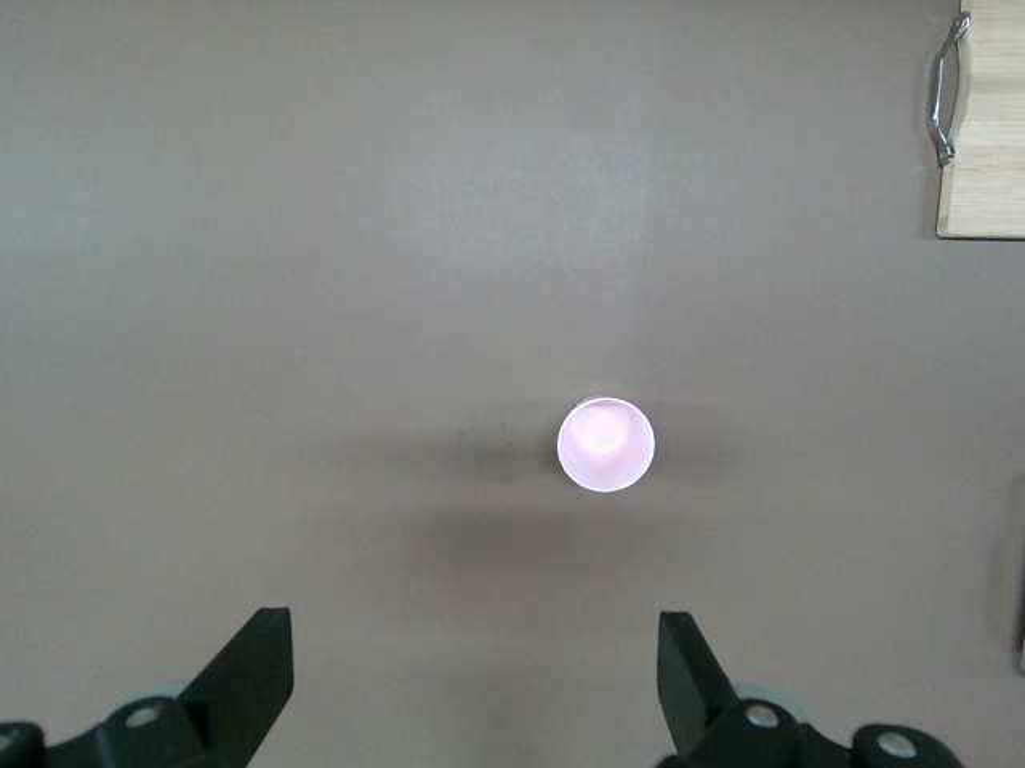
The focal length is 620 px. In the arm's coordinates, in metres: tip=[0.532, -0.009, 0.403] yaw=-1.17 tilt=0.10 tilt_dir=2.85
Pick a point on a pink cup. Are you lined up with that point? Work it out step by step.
Pink cup: pixel (606, 439)
Spot straight below the gripper: (534, 385)
Offset right in the image ≈ 0.063 m
Offset up in the image ≈ -0.046 m
Image right, in the arm's axes = (cos(yaw), sin(yaw)) = (cos(-1.17), sin(-1.17)) = (0.390, -0.921)
Image up, in the arm's axes = (-sin(yaw), cos(yaw)) = (0.921, 0.390)
Move = offset right × image right + offset up × image up = 0.063 × (0.390, -0.921) + (-0.046) × (0.921, 0.390) = (-0.018, -0.076) m
Goal = tip + move = (0.532, -0.009) + (-0.018, -0.076) = (0.514, -0.085) m
Distance to move = √((-0.018)² + (-0.076)²) = 0.078 m
Lined up (within 0.02 m)? 0.078 ≥ 0.02, so no
